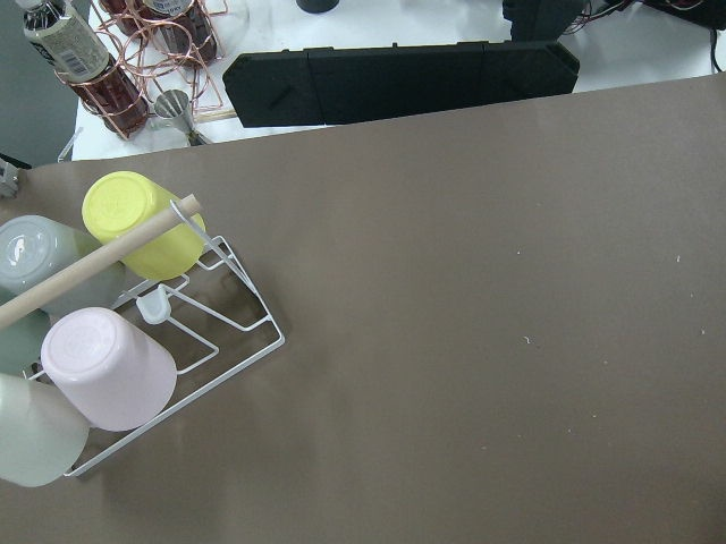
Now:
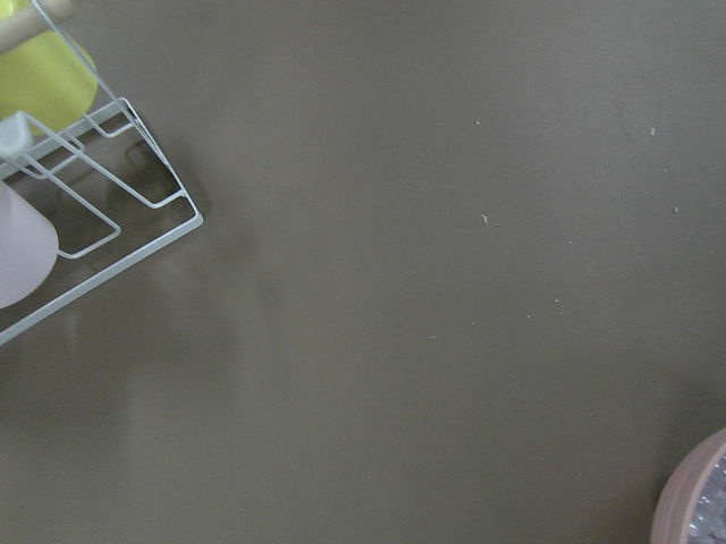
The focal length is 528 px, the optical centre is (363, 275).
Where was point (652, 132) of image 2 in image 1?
[678, 259]
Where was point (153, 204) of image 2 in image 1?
[244, 328]
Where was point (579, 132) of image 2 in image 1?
[610, 260]
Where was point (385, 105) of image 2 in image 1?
[437, 238]
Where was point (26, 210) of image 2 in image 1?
[157, 352]
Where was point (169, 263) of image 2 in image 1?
[257, 377]
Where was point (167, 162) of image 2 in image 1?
[256, 292]
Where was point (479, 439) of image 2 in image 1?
[525, 543]
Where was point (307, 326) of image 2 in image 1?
[373, 436]
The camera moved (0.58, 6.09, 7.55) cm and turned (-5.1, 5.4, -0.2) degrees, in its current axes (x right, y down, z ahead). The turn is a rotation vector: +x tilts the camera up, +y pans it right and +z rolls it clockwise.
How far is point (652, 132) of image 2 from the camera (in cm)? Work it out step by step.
In image 1: (678, 259)
Lens distortion: small
With the camera's turn undone = (678, 259) rotated by (5.1, -5.4, 0.2) degrees = (616, 215)
Shift in y = 215 - 132 = 83 px
Pixels from centre = 215 - 275 = -60 px
Depth = (focal length × move down - pixels from centre × move ahead) / shift = (528 × 6.09 - (-60) × 7.55) / 83 = (3215.52 - (-453)) / 83 = 3668.52 / 83 = 44.2 cm
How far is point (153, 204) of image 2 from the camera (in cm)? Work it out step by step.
In image 1: (244, 328)
Lens distortion: small
With the camera's turn undone = (244, 328) rotated by (5.1, -5.4, 0.2) degrees = (191, 281)
Shift in y = 281 - 204 = 77 px
Pixels from centre = 281 - 275 = 6 px
Depth = (focal length × move down - pixels from centre × move ahead) / shift = (528 × 6.09 - 6 × 7.55) / 77 = (3215.52 - 45.3) / 77 = 3170.22 / 77 = 41.2 cm
